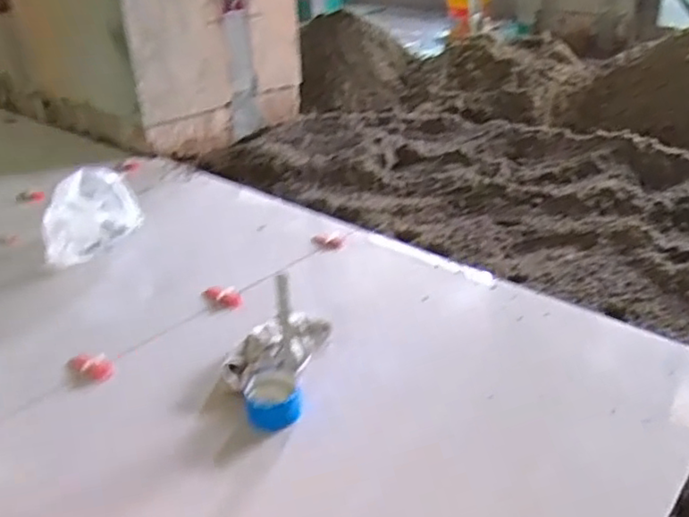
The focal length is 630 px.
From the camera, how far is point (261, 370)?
0.894 meters

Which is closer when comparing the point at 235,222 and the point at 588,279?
the point at 588,279

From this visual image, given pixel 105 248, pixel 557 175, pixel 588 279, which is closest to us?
pixel 588 279

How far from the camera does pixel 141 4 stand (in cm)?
163.3

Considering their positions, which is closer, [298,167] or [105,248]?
[105,248]

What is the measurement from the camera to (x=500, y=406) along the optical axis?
88.3 centimetres

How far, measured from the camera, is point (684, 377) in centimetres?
88.9

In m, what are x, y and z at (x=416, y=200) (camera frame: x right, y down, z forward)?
(0.176, -0.140, 1.517)

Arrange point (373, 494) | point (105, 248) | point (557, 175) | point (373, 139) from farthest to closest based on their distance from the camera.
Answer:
point (373, 139), point (557, 175), point (105, 248), point (373, 494)

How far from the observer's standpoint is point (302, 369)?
927 millimetres

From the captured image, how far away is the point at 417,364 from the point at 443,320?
114 millimetres

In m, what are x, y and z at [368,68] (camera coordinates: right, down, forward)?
(0.092, -0.722, 2.378)

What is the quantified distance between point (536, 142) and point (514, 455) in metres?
1.183

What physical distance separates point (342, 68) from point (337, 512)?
73.82 inches

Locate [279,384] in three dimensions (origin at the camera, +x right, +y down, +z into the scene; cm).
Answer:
(-9.0, 17.3, 86.5)

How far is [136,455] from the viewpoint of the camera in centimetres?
73.6

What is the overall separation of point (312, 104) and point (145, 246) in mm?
1062

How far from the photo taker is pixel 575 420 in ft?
2.844

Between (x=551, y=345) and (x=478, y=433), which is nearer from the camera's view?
(x=478, y=433)

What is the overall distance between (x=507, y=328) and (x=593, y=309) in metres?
0.185

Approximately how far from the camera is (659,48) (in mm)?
2222

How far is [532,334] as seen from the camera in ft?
3.259

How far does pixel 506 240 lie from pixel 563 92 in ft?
3.914
